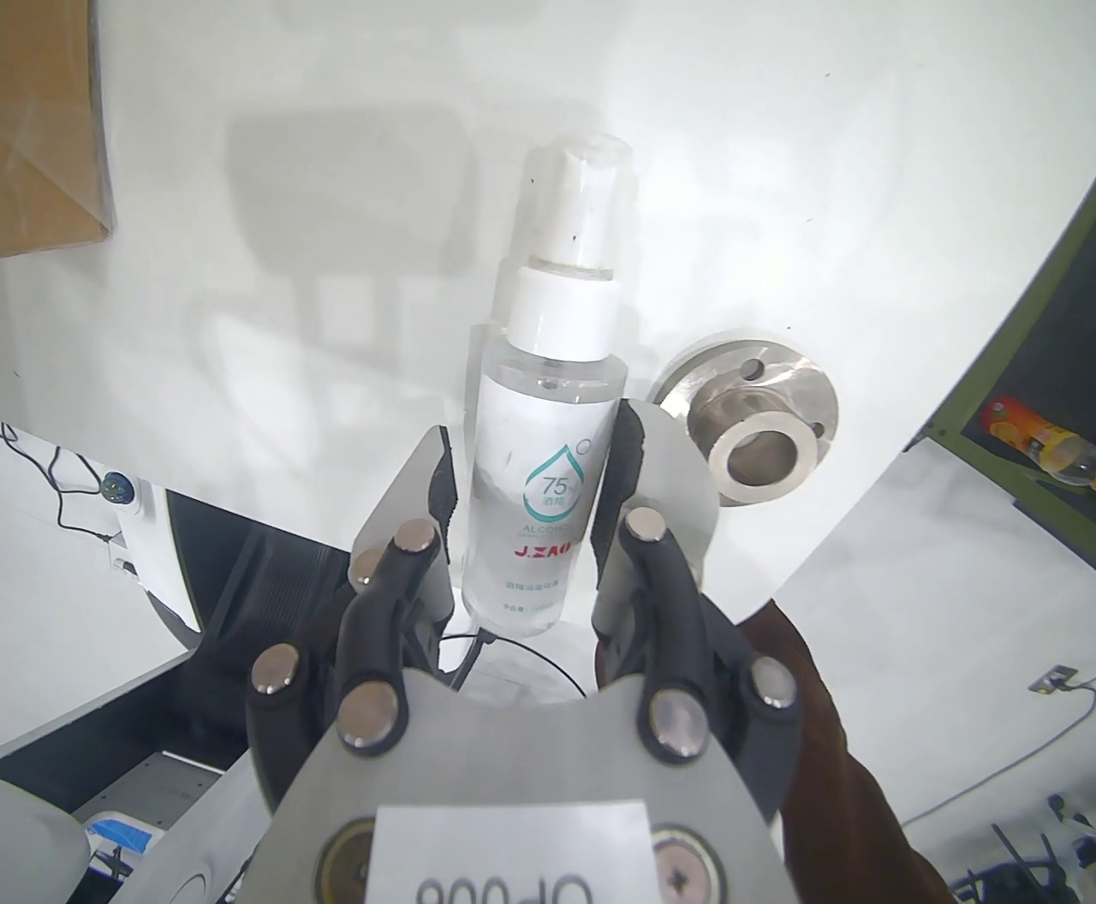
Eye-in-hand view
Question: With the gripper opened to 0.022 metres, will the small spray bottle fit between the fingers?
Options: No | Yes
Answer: No

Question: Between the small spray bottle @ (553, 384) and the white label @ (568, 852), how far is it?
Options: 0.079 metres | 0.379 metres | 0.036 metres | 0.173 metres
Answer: 0.079 metres

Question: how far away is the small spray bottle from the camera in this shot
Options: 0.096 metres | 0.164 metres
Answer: 0.096 metres

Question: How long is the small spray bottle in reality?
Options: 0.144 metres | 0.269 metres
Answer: 0.144 metres

